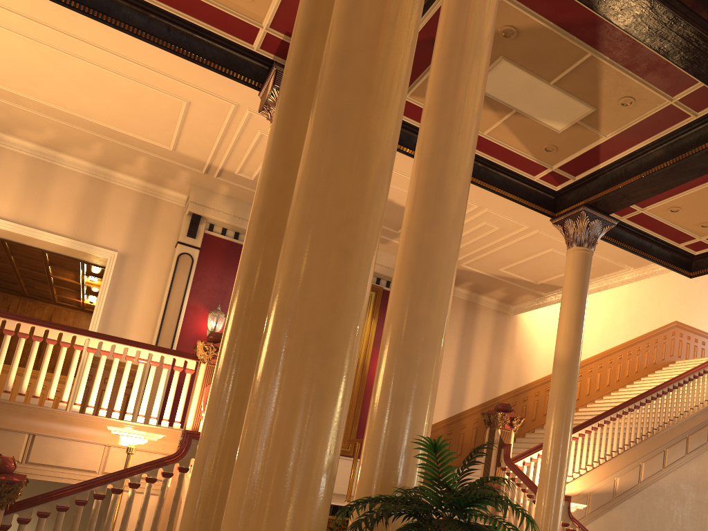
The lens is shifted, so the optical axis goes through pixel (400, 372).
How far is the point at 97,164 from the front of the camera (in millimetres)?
10082

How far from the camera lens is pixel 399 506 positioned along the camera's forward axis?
91.7 inches

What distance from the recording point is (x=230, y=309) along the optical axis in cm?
286

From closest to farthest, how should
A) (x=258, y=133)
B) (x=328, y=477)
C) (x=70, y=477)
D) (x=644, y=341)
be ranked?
(x=328, y=477) → (x=70, y=477) → (x=258, y=133) → (x=644, y=341)

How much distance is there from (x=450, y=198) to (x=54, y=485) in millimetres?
13997

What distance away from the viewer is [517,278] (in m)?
12.3

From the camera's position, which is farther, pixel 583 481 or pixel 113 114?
pixel 583 481

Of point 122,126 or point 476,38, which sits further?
point 122,126

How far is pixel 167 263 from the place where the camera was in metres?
10.6

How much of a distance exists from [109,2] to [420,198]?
4.87 metres

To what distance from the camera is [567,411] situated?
7.78m

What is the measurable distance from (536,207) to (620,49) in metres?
2.82

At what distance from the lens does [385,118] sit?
2.21 metres

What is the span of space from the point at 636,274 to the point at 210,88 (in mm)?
7717

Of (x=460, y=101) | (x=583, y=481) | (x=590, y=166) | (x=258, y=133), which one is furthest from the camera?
(x=583, y=481)

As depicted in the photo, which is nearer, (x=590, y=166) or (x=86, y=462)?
(x=86, y=462)

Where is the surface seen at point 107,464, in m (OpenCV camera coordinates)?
(-3.16, 1.00, 6.49)

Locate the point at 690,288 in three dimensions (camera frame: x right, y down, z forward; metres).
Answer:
(8.19, -2.39, 17.10)

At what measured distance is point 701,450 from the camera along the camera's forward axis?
36.1ft

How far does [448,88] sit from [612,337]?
43.2 ft

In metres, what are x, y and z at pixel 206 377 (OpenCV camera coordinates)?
(-2.26, 0.05, 6.97)

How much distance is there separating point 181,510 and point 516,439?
879 centimetres

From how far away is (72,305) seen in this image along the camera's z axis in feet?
46.5
